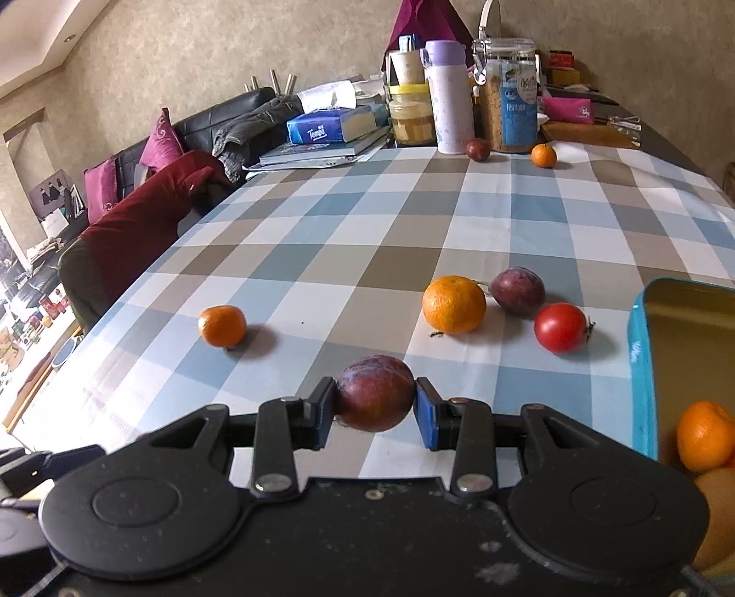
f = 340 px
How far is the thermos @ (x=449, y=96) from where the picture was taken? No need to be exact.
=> Roughly 45 cm
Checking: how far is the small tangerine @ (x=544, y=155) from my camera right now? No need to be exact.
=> Roughly 42 cm
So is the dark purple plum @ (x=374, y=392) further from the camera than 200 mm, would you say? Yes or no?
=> No
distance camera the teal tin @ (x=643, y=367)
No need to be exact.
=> Roughly 15 cm
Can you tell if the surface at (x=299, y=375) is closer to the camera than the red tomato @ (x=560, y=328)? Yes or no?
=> No
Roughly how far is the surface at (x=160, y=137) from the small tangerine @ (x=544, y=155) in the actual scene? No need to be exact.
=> Roughly 225 cm
